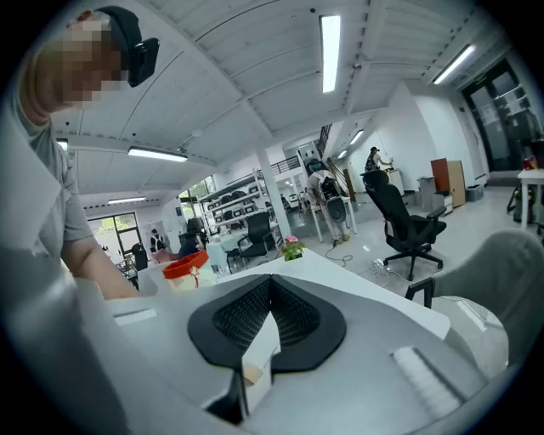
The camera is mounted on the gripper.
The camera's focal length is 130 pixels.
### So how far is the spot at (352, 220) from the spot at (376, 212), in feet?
4.7 ft

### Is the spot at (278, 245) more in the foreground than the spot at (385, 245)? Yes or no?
No

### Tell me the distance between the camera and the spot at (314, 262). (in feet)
1.8 ft

